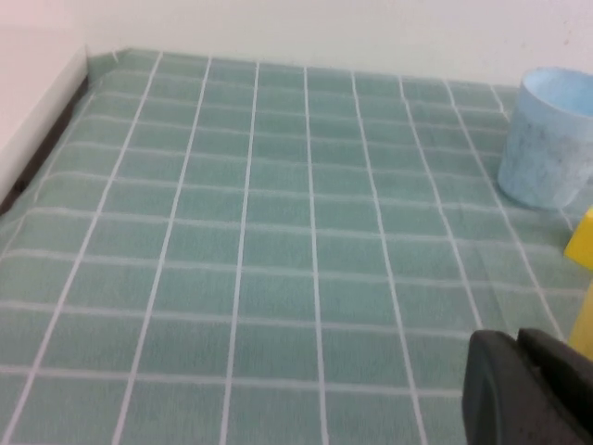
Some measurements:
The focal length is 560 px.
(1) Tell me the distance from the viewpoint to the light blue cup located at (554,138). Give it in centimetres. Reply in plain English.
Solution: The distance from the camera to the light blue cup located at (554,138) is 38.3 cm.
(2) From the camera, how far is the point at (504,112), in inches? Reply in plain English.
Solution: The distance from the camera to the point at (504,112) is 21.5 in.
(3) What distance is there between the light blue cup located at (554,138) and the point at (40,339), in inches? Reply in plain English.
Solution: A straight line from the light blue cup located at (554,138) to the point at (40,339) would be 13.3 in long.
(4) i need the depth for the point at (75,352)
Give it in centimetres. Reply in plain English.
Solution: Seen from the camera, the point at (75,352) lies at a depth of 28.4 cm.
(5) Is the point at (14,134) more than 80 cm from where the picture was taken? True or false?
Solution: False.
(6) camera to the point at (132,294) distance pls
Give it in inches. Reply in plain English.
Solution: The point at (132,294) appears at a camera distance of 12.5 in.
